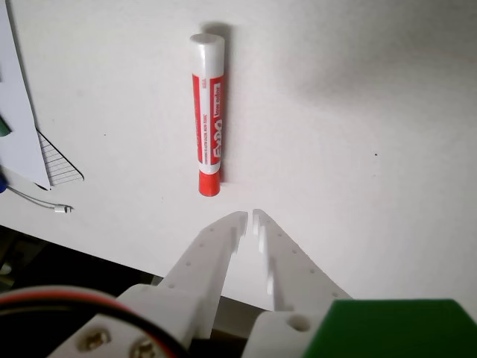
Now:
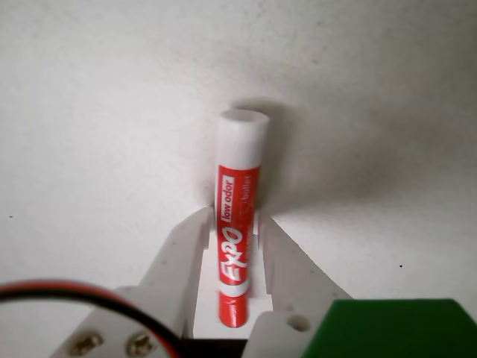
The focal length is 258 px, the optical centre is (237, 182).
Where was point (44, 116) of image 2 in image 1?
[107, 59]
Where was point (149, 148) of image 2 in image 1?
[174, 74]
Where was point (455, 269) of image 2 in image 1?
[440, 156]
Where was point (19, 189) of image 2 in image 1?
[104, 113]
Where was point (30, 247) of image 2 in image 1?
[118, 154]
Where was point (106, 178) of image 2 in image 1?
[152, 100]
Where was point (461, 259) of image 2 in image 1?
[444, 147]
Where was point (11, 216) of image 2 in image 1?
[103, 133]
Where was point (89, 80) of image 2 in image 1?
[128, 29]
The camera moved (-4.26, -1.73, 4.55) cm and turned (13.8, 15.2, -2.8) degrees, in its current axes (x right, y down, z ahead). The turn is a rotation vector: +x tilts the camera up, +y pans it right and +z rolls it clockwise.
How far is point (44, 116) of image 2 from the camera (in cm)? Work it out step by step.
In image 1: (107, 59)
Lens distortion: small
Without the rotation = (107, 59) rotated by (-13.8, -15.2, 2.8) degrees = (29, 106)
Parallax in x = 29 - 44 = -15 px
Pixels from centre = 29 - 237 = -208 px
Depth = (focal length × move right - pixels from centre × move ahead) / parallax = (258 × (-4.26) - (-208) × 4.55) / (-15) = (-1099.08 - (-946.4)) / (-15) = -152.68 / (-15) = 10.2 cm
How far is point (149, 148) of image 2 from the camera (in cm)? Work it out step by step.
In image 1: (174, 74)
Lens distortion: small
Without the rotation = (174, 74) rotated by (-13.8, -15.2, 2.8) degrees = (106, 130)
Parallax in x = 106 - 149 = -43 px
Pixels from centre = 106 - 237 = -131 px
Depth = (focal length × move right - pixels from centre × move ahead) / parallax = (258 × (-4.26) - (-131) × 4.55) / (-43) = (-1099.08 - (-596.05)) / (-43) = -503.03 / (-43) = 11.7 cm
